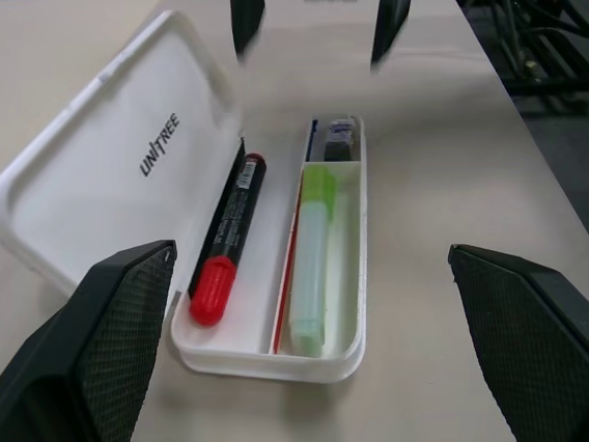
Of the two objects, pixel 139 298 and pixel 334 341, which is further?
pixel 334 341

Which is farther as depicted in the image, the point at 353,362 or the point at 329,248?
the point at 329,248

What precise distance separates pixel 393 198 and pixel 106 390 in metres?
0.205

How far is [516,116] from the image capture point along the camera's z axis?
30.1 cm

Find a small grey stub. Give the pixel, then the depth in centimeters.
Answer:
[341, 134], 27.9 centimeters

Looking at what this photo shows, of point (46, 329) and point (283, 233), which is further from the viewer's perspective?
point (283, 233)

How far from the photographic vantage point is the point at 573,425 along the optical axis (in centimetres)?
6.1

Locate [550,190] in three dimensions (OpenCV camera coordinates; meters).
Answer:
(0.151, -0.018, 0.241)

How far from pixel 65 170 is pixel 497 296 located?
0.144m

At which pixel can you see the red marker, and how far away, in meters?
[226,240], 0.218 meters

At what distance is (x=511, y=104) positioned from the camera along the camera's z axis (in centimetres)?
31.4

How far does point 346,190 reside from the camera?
251 mm

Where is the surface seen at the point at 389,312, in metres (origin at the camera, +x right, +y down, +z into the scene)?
(0.045, 0.044, 0.193)

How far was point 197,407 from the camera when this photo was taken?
0.172 metres

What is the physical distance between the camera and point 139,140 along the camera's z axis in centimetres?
18.5

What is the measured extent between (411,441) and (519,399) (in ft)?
0.318

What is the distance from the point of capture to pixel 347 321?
0.191 metres

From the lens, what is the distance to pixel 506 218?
0.227 meters

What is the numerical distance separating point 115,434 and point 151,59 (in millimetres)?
179
